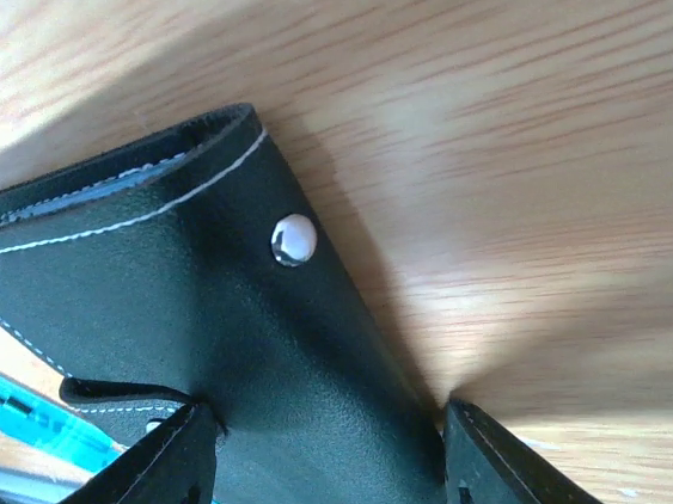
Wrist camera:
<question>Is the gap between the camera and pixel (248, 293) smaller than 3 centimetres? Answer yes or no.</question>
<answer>no</answer>
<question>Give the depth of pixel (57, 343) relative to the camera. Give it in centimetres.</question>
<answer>I'd say 9.3 centimetres.</answer>
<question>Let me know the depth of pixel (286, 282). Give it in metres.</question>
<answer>It's roughly 0.064 metres from the lens.</answer>
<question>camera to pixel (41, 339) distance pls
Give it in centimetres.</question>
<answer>Roughly 9.4 centimetres.</answer>
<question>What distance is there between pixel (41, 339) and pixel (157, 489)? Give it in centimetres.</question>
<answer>About 4.5 centimetres, straight-line.</answer>
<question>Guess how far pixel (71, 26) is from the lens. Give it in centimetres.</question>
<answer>About 6.0 centimetres from the camera.</answer>
